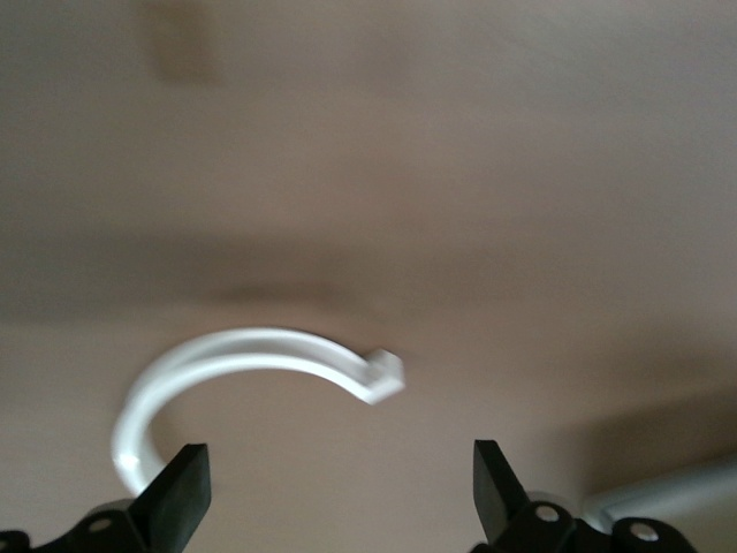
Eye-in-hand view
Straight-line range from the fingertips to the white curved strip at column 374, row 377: 100 millimeters.
